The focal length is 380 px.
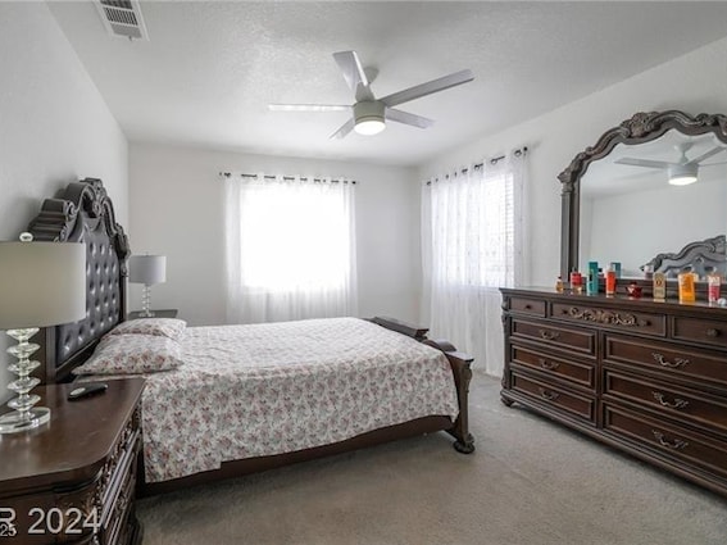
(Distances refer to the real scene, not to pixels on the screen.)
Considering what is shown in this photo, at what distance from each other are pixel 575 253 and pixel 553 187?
673 millimetres

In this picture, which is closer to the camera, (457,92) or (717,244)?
(717,244)

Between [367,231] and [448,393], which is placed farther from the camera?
[367,231]

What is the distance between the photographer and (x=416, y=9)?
2.04 m

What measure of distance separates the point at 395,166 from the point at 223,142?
238 centimetres

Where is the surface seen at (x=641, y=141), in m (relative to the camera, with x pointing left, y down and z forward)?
(-2.03, -0.95, 2.78)

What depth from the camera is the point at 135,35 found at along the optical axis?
217 cm

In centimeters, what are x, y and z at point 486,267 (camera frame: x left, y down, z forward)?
(-137, -6, 423)

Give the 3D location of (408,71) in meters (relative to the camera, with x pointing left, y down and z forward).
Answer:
(-0.31, -1.42, 2.66)

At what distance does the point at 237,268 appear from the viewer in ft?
14.7

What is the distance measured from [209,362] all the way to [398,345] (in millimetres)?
1264

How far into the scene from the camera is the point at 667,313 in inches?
87.6

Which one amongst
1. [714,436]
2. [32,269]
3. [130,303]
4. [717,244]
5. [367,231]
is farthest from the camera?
[367,231]

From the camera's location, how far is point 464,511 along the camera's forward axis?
1965 mm

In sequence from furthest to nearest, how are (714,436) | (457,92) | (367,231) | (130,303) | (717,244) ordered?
(367,231)
(130,303)
(457,92)
(717,244)
(714,436)

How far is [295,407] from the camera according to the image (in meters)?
2.17

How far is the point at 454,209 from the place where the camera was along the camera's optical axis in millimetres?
4679

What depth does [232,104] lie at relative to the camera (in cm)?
317

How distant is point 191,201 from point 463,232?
10.7ft

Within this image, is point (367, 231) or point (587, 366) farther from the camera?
point (367, 231)

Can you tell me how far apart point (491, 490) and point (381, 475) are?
63 cm

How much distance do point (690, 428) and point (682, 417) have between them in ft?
0.21

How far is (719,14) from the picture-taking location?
2154 millimetres
